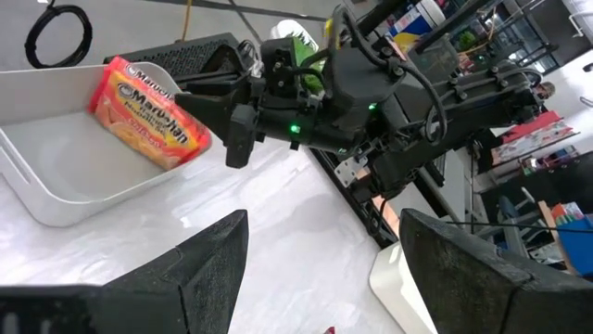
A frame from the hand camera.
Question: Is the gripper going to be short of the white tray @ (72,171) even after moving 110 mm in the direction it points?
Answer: Yes.

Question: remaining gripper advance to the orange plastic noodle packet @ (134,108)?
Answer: Estimated 260 mm.

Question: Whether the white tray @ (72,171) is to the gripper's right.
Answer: No.

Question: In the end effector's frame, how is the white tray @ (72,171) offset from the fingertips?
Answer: In the end effector's own frame, reaching the white tray @ (72,171) takes a move of 268 mm to the left, 61 mm down and 219 mm forward.

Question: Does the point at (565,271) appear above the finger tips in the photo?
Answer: No.

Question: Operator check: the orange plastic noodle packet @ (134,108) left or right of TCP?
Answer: For the orange plastic noodle packet @ (134,108), it's left.

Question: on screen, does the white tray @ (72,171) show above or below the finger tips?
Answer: The white tray @ (72,171) appears above the finger tips in the 2D image.

